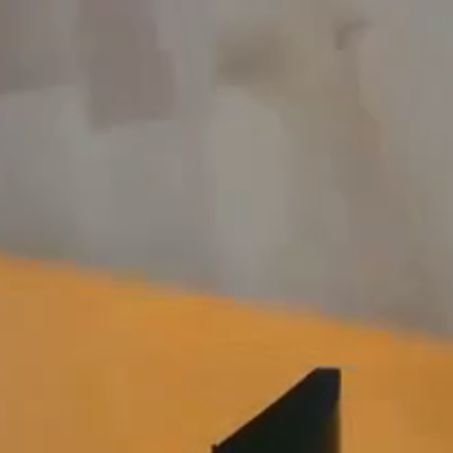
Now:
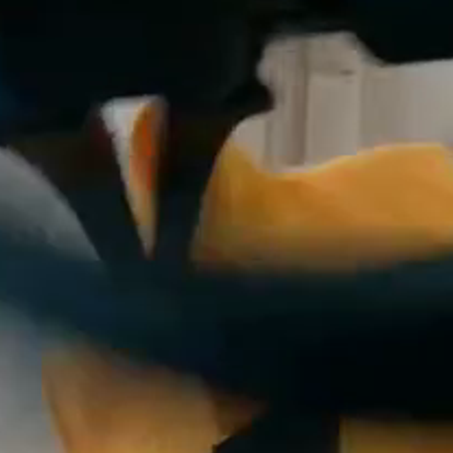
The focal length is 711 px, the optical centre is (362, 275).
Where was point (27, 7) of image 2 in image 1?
moved
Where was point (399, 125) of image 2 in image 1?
[141, 30]
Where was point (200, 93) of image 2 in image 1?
moved
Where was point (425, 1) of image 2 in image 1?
moved
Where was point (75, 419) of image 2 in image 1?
out of view
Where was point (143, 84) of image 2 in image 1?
moved
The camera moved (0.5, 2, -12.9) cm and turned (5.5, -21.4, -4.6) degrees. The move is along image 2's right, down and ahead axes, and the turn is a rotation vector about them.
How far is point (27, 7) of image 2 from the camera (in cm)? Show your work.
Match in image 1: it moved, so can't triangulate
Depth by eye ≈ 14.8 cm
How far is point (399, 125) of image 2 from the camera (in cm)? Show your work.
Match in image 1: (141, 30)
Lens distortion: small
Without the rotation = (141, 30) rotated by (-5.5, 21.4, 4.6) degrees = (432, 107)
Disparity in x = 432 - 399 = 33 px
Pixels from centre = 432 - 362 = 70 px
Depth = (focal length * move right - pixels from centre * move ahead) / disparity = (711 * 0.5 - 70 * (-12.9)) / 33 = (355.5 - (-903)) / 33 = 1258.5 / 33 = 38.1 cm
